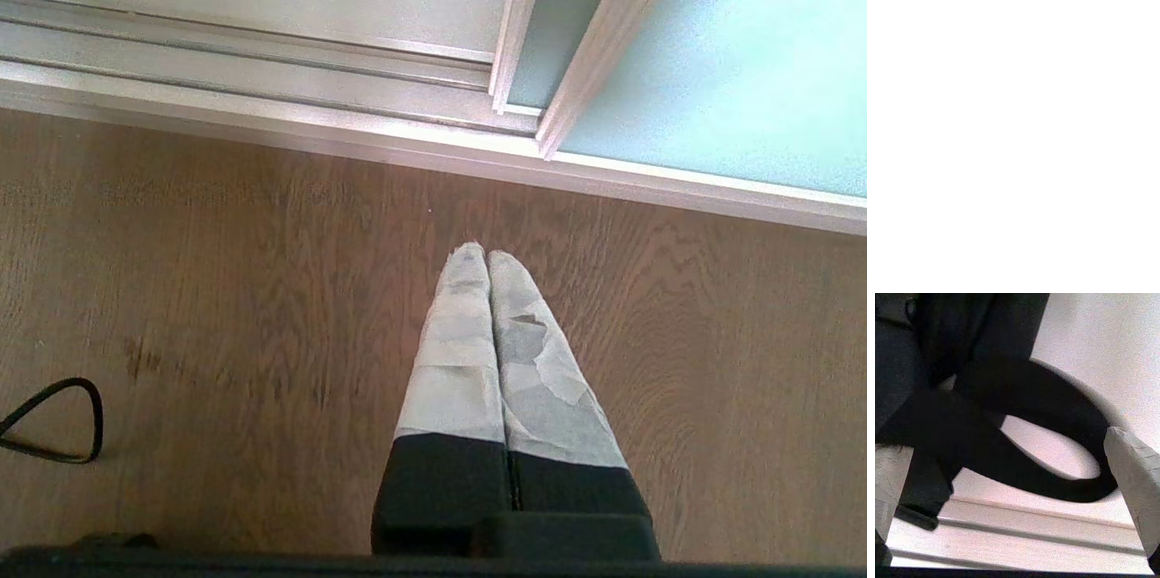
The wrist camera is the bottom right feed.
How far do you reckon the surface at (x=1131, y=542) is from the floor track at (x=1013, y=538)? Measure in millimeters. Best guess: 141 millimeters.
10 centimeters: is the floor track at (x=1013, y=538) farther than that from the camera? yes
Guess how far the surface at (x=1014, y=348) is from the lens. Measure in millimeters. That's 221 millimeters.
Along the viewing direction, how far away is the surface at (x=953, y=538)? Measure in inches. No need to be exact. Somewhere near 10 inches.
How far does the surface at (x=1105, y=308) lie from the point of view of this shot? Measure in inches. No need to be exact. Its depth is about 11 inches.
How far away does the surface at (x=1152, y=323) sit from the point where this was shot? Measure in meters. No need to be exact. Close to 0.29 meters.
